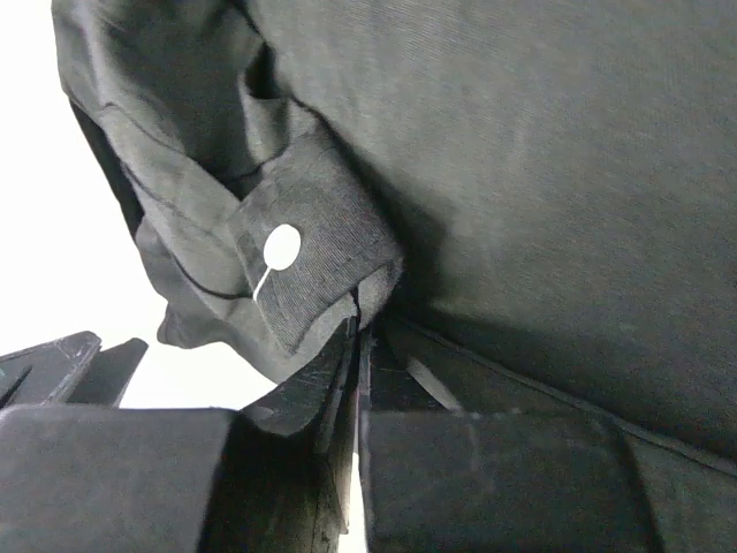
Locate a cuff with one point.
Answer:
(318, 277)

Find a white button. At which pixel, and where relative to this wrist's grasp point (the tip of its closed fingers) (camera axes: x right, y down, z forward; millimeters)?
(281, 245), offset (-24, -27, -11)

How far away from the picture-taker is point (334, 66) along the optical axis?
0.123 meters

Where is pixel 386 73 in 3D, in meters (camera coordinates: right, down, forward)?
(0.002, -0.048, 0.108)

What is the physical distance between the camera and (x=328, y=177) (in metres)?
0.131

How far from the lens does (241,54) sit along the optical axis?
0.496 ft

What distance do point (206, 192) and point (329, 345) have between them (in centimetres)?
9.1

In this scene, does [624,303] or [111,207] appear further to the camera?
[111,207]

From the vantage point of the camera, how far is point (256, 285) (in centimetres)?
14.6

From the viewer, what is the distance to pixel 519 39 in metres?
0.079

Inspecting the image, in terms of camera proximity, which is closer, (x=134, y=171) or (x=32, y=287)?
(x=134, y=171)

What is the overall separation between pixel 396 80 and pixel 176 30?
9.0 cm

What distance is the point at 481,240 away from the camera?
10.4cm

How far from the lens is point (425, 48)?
0.315 feet

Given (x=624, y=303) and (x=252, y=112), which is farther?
(x=252, y=112)

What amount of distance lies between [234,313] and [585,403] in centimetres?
18.0

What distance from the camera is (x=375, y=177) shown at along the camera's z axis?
5.02 inches

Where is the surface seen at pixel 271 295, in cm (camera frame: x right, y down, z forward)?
(-3.3, 0.7, 14.1)

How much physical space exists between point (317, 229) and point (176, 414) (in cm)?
9.9
